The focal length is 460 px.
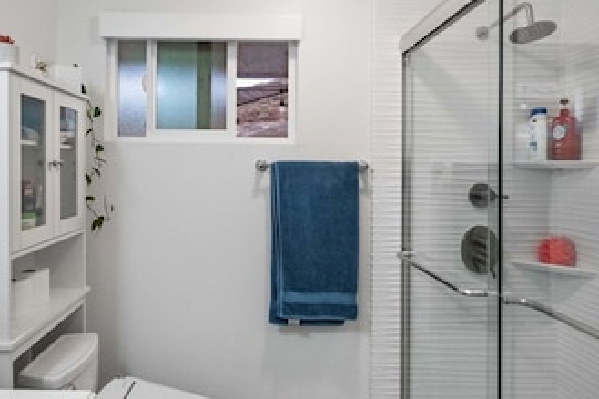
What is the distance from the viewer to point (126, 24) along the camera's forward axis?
1805mm

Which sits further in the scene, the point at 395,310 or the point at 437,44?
the point at 395,310

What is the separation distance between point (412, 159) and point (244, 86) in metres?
0.78

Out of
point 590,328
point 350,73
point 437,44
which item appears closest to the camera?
point 590,328

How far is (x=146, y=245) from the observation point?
1.90m

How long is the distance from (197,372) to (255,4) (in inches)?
61.6

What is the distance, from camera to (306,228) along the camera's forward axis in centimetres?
187

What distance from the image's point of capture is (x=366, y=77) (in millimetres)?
1939

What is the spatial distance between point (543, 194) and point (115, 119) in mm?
1609

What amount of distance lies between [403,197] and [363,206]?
0.17 m

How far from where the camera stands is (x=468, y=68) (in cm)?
146

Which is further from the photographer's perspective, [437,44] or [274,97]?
[274,97]

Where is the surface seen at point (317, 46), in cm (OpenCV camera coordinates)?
(7, -66, 191)

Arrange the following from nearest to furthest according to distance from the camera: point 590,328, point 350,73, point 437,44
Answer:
point 590,328 → point 437,44 → point 350,73

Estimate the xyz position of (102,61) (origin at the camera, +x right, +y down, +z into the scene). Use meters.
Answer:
(-0.83, -0.59, 1.85)

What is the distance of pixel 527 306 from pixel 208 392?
131 centimetres

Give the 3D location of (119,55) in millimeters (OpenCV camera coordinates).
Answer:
(-786, -629, 1908)

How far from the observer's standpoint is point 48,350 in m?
1.49

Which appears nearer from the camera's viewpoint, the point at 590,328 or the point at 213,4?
the point at 590,328

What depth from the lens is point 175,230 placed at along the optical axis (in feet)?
6.27

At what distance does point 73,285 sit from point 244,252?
0.67 meters

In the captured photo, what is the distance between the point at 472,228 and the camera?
4.86 ft

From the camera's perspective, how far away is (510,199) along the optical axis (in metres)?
1.27
